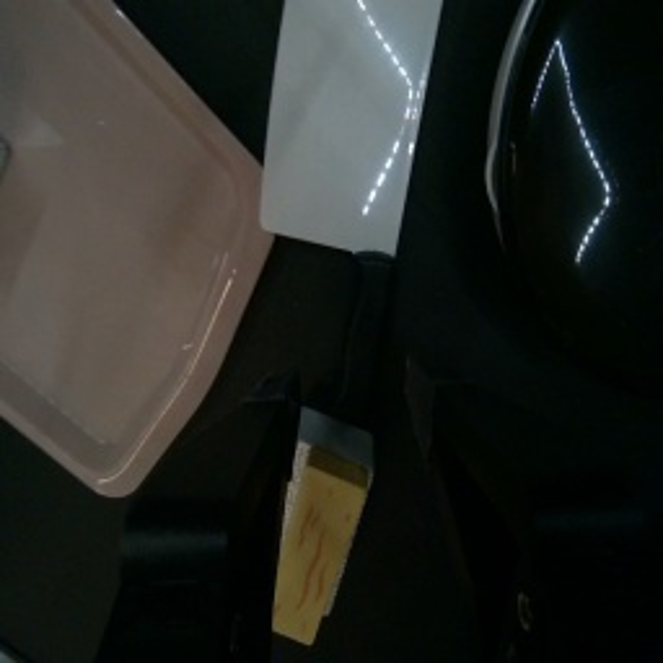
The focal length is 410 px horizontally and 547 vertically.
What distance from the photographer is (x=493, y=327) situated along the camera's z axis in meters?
0.18

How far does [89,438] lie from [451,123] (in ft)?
0.69

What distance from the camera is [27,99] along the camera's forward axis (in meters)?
0.17

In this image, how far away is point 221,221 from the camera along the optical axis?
17.7 centimetres

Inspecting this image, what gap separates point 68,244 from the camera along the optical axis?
188mm

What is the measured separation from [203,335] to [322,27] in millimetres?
110

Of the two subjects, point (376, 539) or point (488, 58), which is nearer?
point (488, 58)

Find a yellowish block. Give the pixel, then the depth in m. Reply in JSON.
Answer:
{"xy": [317, 545], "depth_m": 0.182}

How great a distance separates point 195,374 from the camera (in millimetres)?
193

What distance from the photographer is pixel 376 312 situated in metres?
0.18

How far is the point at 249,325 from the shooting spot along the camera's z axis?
0.19 metres

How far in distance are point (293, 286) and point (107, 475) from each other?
124 millimetres

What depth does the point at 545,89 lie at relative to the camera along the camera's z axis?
12.4 cm

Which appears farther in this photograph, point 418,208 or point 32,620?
point 32,620

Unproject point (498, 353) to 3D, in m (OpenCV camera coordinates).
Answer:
(0.073, 0.008, 0.179)

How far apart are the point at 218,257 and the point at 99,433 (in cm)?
10.0

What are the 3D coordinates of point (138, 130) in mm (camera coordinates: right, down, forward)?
(-83, -63, 171)
